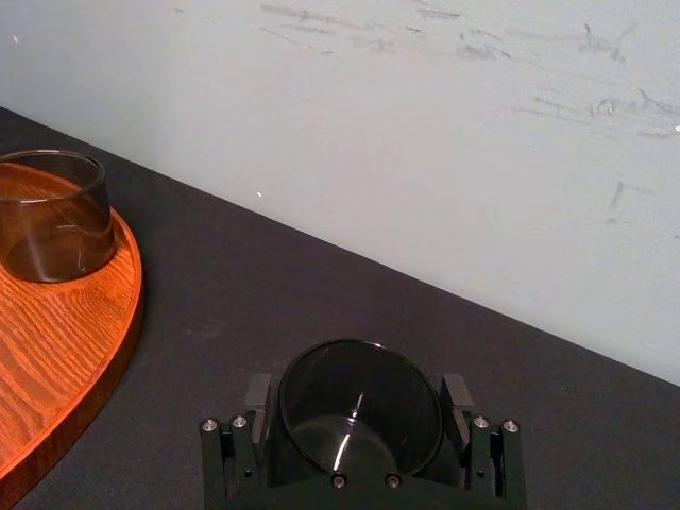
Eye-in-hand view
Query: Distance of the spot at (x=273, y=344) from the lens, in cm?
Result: 25.6 centimetres.
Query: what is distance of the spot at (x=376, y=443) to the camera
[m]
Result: 0.197 metres.
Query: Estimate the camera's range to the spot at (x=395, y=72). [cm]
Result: 27.9 centimetres.
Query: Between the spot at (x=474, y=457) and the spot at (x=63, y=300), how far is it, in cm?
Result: 24.3 centimetres.
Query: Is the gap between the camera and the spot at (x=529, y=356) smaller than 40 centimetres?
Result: Yes.
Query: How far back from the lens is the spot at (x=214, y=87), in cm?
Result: 34.4 centimetres.
